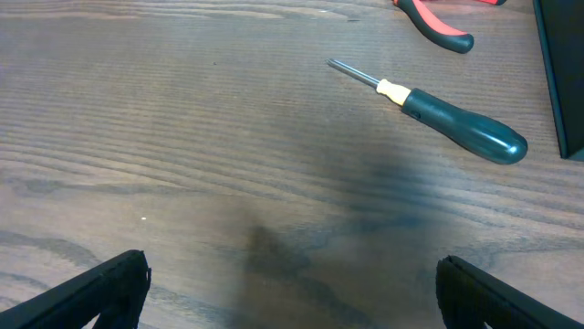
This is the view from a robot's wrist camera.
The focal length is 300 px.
> Need to know if the spot at pixel (67, 313) is further from the camera than the dark-handled screwdriver at (456, 128).
nope
> Looking at this photo, is the spot at pixel (155, 140) farther from the camera than the spot at pixel (560, 306)?
yep
> Depth estimate for the spot at pixel (485, 174), please. In inches, please.
7.2
> distance from camera to the spot at pixel (357, 289) (inches)?
6.4
> Is the spot at pixel (201, 245) nearer to the camera than the spot at pixel (83, 310), or the other way round?
spot at pixel (83, 310)
